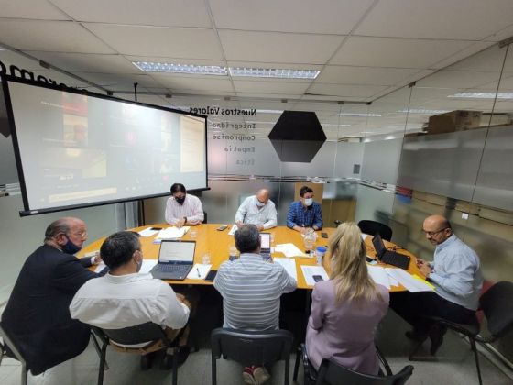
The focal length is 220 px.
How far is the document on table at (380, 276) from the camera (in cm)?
198.2
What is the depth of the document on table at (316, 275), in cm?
200.9
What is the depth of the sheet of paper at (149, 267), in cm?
203.9
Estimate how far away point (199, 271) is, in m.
1.980
